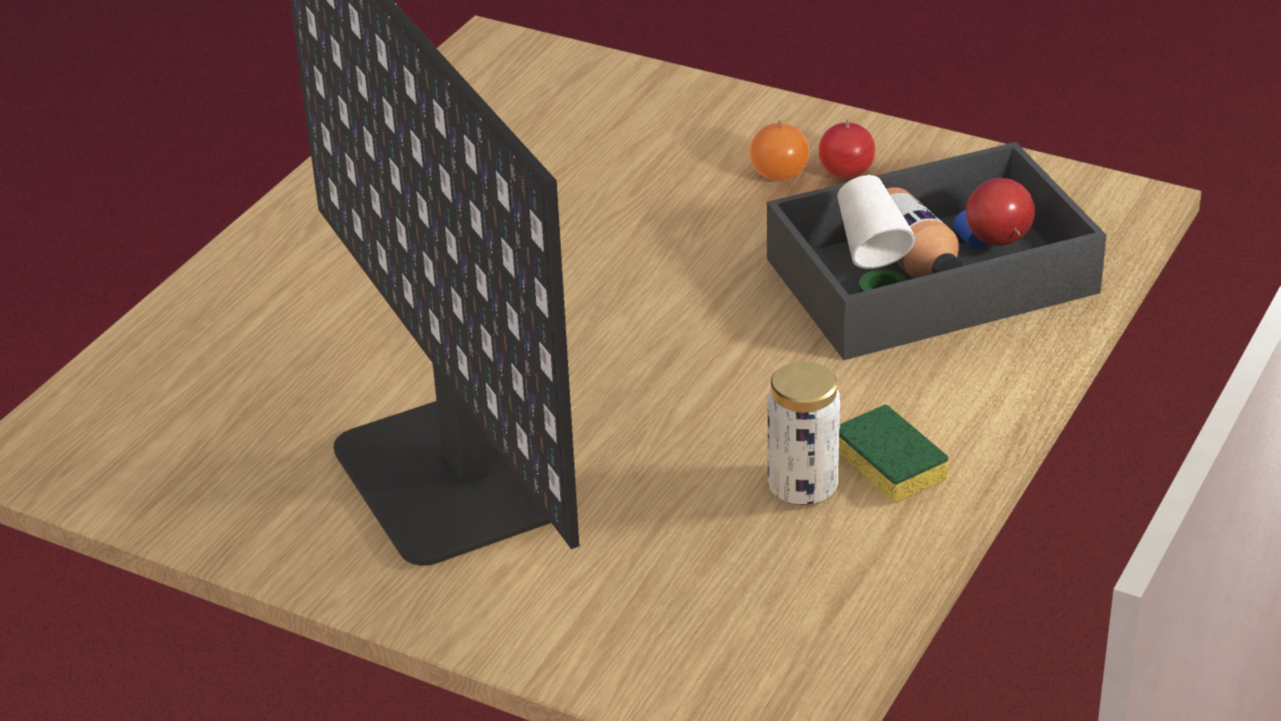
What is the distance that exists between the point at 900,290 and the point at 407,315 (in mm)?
515

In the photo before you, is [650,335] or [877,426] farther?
[650,335]

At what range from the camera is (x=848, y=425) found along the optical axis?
2348mm

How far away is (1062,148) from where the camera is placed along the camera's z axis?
13.577 ft

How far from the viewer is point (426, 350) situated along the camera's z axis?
7.433 feet

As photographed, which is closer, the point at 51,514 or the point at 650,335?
the point at 51,514

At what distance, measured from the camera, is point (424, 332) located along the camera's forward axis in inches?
88.71

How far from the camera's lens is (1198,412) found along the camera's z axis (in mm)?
3551

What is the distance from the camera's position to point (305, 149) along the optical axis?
4.21 m

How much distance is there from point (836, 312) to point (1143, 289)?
0.36 metres

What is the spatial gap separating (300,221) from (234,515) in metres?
0.51

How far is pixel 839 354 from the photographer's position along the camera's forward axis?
248.7 centimetres

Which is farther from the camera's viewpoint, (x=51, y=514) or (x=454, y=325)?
(x=51, y=514)

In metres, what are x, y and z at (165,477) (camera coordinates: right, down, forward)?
(-0.467, 0.115, 2.364)

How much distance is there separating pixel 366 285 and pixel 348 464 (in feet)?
1.04

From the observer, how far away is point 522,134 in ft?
9.36

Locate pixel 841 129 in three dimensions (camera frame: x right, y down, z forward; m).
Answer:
(0.228, -0.262, 2.727)

